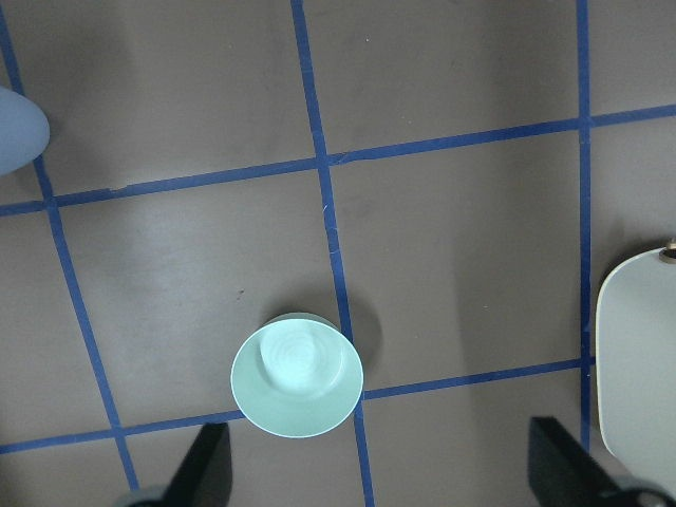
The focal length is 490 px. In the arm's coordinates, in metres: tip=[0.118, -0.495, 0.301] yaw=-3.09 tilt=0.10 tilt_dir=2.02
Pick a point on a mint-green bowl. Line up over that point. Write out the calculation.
Mint-green bowl: at (297, 377)
Spot straight below the gripper: (340, 250)
Error right in the picture: about -0.047 m
Error up in the picture: about -0.131 m
Picture right, in the arm's axes = (cos(yaw), sin(yaw)) = (cos(-3.09), sin(-3.09)) = (-0.999, -0.052)
Picture up, in the arm's axes = (-sin(yaw), cos(yaw)) = (0.052, -0.999)
Move = error right * picture right + error up * picture up = -0.047 * (-0.999, -0.052) + (-0.131) * (0.052, -0.999) = (0.040, 0.133) m
Goal = tip + move = (0.118, -0.495) + (0.040, 0.133) = (0.158, -0.362) m
Distance to move = sqrt(0.040^2 + 0.133^2) = 0.139 m
Lined up before moving (within 0.02 m)? 0.139 >= 0.02, so no
